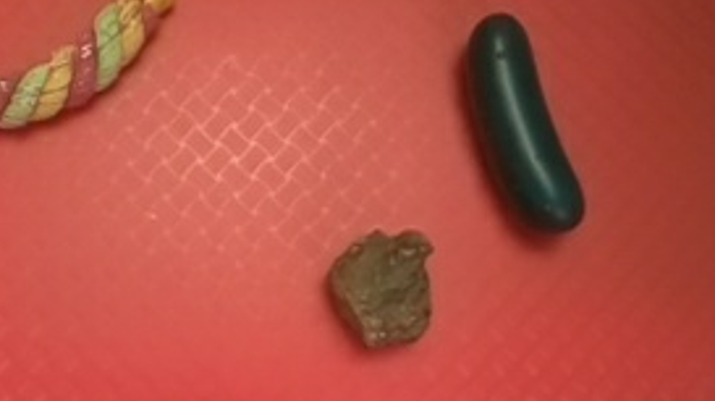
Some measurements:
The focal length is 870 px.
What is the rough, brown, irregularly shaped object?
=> A rock-like lump
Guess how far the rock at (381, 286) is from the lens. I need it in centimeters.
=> 25.1 cm
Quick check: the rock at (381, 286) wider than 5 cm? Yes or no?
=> No
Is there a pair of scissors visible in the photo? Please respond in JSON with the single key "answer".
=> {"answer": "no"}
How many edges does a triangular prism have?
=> Nine edges
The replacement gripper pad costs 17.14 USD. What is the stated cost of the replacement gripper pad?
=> 17.14 USD
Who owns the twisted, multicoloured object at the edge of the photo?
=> The owner of that object cannot be determined from the photo.
